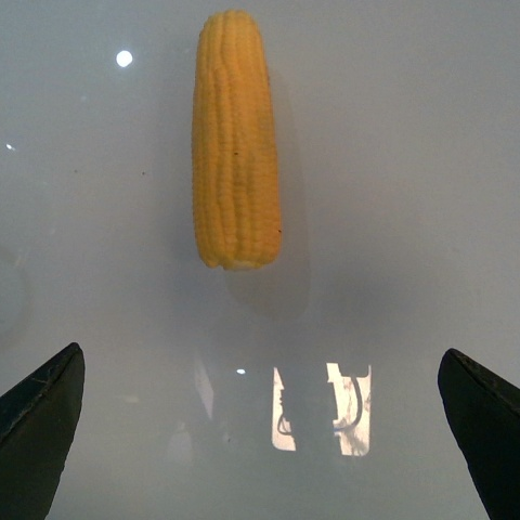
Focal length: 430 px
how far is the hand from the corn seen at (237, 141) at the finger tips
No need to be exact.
15 cm.
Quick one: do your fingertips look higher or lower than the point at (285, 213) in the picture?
Lower.
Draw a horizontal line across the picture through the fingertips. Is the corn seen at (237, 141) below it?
No.
